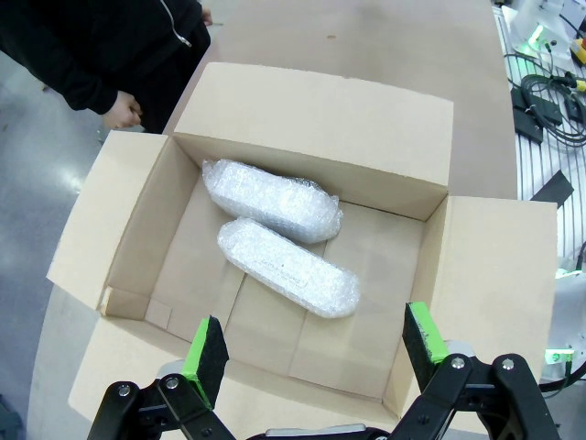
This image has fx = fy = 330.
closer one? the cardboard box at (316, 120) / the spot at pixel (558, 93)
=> cardboard box at (316, 120)
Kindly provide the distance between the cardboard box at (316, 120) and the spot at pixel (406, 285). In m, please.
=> 0.236
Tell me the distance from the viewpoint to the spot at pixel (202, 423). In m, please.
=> 0.076
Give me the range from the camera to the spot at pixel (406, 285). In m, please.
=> 0.408
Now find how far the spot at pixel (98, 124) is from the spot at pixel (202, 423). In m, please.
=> 2.201
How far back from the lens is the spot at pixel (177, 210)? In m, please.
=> 0.458
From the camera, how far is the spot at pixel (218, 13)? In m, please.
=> 1.855
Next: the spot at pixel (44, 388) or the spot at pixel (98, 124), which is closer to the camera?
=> spot at pixel (44, 388)
